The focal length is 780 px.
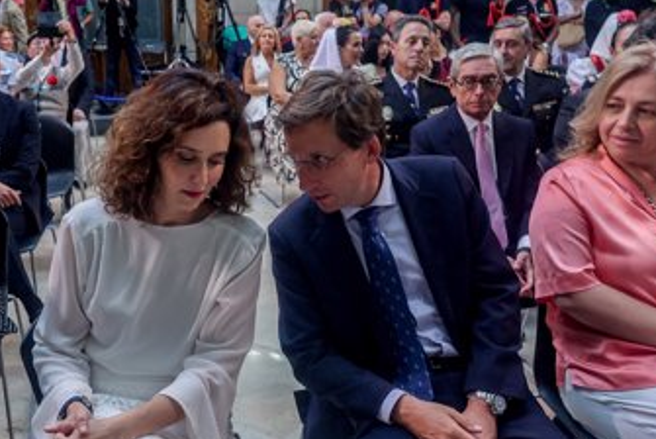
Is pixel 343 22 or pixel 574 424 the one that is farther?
pixel 343 22

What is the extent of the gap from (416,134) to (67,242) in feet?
5.47

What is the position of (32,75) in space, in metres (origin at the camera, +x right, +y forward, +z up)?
(-1.99, 5.12, 0.97)

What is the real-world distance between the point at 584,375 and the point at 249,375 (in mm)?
1642

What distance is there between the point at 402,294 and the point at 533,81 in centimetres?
232

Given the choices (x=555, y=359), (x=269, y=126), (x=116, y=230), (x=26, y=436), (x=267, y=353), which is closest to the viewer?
(x=116, y=230)

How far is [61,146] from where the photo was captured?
3.89m

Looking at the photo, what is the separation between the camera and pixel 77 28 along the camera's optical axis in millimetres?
7679

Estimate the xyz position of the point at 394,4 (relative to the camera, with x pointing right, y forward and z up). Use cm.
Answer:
(81, 995, 268)

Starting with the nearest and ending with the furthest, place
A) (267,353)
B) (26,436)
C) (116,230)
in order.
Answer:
(116,230) < (26,436) < (267,353)

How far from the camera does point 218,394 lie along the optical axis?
64.4 inches

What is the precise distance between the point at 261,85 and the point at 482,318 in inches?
173

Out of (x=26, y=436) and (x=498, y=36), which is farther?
(x=498, y=36)

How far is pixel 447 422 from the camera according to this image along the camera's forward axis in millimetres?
1604

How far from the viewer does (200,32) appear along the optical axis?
31.3 ft

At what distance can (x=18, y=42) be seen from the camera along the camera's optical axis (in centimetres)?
678

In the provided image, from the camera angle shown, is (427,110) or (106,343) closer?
(106,343)

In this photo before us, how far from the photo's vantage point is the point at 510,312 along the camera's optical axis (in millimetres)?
1801

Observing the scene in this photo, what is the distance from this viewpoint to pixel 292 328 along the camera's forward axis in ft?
5.71

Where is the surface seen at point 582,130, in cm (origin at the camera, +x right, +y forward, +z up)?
(63, 202, 22)

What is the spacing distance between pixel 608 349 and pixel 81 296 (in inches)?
46.3

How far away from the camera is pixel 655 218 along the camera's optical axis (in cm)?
186

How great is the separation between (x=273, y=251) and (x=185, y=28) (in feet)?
27.2
